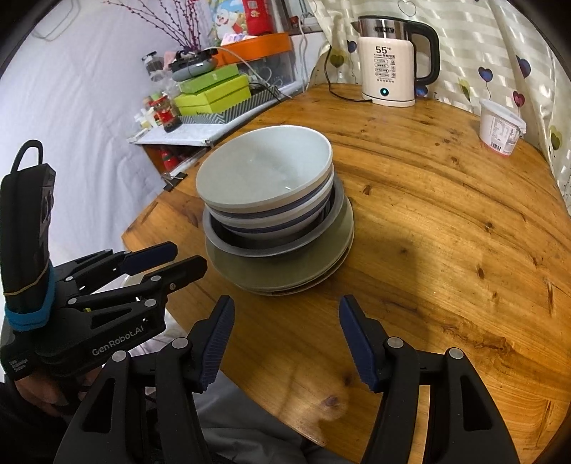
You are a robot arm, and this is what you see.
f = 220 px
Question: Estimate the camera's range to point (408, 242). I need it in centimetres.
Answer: Approximately 20.3cm.

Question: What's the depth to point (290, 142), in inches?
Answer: It's roughly 7.4in from the lens.

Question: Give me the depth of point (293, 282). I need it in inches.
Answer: It's about 6.7in away.

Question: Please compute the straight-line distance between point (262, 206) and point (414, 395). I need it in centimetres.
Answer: That's roughly 12.4cm.

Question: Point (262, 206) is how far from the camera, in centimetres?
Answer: 13.4cm or so.

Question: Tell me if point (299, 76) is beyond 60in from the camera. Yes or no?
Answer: No

